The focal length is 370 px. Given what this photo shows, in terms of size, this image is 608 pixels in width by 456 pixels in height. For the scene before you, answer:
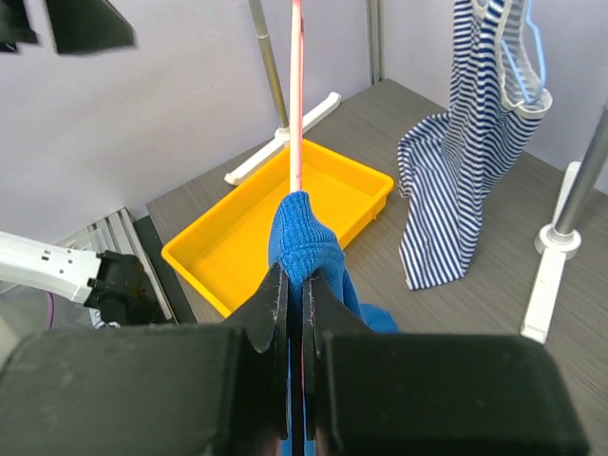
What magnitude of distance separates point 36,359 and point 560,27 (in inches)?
30.14

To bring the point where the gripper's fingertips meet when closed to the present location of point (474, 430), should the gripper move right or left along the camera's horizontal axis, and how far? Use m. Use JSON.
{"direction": "right", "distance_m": 0.016}

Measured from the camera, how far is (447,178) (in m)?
0.660

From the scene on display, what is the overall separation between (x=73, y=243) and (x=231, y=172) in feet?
1.229

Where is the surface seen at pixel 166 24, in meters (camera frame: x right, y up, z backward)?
(-0.254, 0.372, -0.673)

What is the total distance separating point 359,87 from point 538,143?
0.473m

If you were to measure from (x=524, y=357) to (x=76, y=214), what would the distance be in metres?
0.919

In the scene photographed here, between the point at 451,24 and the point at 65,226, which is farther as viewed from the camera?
the point at 65,226

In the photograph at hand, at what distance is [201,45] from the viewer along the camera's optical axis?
0.729 m

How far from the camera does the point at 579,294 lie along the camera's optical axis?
1.774 ft

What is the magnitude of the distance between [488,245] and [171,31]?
68.5 cm

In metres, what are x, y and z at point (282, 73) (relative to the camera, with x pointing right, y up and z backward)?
(-0.053, 0.356, -0.857)

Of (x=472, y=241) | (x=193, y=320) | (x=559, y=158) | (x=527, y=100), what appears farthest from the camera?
(x=559, y=158)

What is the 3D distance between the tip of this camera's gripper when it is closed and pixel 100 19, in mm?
231

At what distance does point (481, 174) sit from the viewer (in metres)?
0.483

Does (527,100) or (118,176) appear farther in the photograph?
(118,176)

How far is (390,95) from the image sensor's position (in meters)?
0.943

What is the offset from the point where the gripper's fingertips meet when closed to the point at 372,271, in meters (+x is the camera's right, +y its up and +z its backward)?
(0.116, -0.056, -0.479)

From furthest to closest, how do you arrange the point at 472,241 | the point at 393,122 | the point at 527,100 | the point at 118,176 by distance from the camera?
the point at 393,122 → the point at 118,176 → the point at 472,241 → the point at 527,100

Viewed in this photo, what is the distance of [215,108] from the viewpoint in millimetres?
820

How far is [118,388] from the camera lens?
0.031 m

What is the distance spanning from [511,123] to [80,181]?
0.777 metres

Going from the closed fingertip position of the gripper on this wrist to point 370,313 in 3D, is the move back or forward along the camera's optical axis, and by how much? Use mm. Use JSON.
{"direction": "forward", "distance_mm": 422}

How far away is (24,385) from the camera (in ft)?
0.101

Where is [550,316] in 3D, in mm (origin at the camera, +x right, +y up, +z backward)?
(338, -123, -507)

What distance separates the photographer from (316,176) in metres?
0.796

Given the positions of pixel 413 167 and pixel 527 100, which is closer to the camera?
pixel 527 100
